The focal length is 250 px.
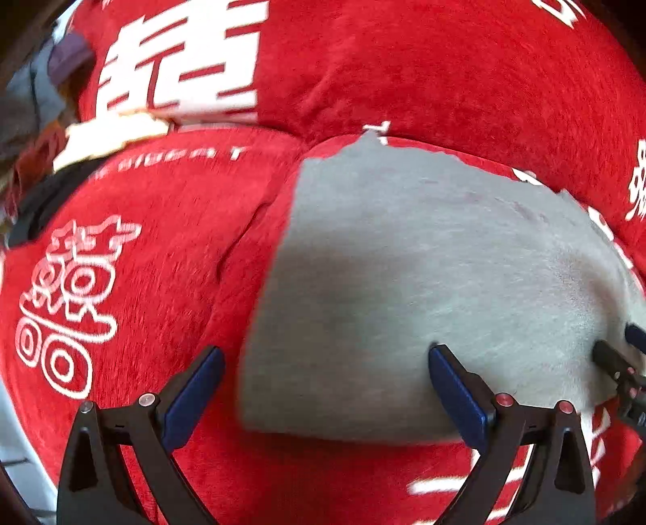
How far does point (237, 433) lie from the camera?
10.4 centimetres

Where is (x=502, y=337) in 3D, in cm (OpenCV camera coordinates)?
(10.2, 3.6, 11.4)

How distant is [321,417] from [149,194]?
0.859ft

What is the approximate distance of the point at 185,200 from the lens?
0.687 ft

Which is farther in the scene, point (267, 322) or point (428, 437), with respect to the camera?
point (267, 322)

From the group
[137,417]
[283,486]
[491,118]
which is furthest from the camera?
[491,118]

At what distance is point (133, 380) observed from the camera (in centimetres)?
11.9

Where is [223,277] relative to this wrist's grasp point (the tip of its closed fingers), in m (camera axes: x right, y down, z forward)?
(-0.074, -0.034, 0.040)

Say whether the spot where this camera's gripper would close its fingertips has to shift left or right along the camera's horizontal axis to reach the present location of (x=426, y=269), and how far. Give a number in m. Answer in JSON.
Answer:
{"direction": "right", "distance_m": 0.063}

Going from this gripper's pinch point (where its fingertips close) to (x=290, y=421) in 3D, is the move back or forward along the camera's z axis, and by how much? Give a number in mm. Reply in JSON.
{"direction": "back", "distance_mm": 28}

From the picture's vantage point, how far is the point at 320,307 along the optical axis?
0.132 m

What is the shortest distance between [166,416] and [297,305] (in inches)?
3.44

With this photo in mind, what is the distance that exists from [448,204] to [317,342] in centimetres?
15.6

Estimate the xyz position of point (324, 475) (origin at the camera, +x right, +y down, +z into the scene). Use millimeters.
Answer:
(0, 97, 93)

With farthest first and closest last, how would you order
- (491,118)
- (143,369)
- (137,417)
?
1. (491,118)
2. (143,369)
3. (137,417)

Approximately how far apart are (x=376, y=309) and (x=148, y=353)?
0.494ft

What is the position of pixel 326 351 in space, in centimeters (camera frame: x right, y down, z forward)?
(0.1, 3.7, 11.8)

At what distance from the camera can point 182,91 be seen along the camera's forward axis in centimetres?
25.3

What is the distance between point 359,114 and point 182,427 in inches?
13.80

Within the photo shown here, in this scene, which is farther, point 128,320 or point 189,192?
point 189,192

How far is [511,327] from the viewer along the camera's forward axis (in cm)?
11.7

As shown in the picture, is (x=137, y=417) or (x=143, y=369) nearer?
(x=137, y=417)

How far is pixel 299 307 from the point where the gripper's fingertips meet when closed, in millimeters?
22

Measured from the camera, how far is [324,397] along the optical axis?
0.106 meters

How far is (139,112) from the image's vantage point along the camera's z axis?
0.266 metres

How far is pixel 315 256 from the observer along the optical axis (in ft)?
0.500

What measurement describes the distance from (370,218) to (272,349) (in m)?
0.110
